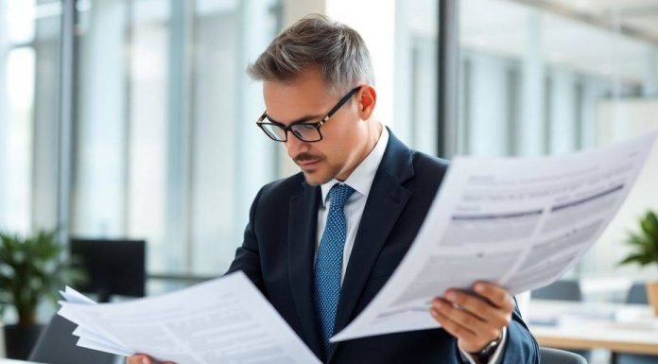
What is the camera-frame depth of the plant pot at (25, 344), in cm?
564.5
